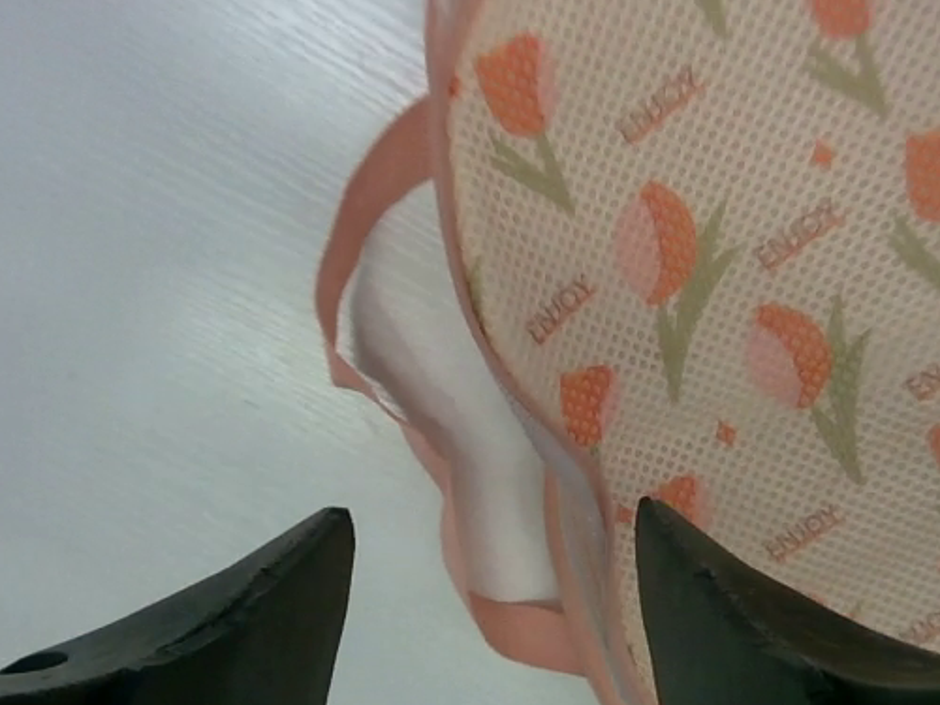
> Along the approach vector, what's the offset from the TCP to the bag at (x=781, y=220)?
7.7 centimeters
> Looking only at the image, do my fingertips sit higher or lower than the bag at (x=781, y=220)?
lower
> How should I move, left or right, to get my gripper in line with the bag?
right
